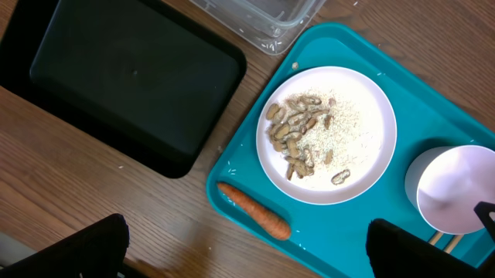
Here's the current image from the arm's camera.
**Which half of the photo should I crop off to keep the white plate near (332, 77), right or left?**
Left

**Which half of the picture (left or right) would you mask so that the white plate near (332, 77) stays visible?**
Left

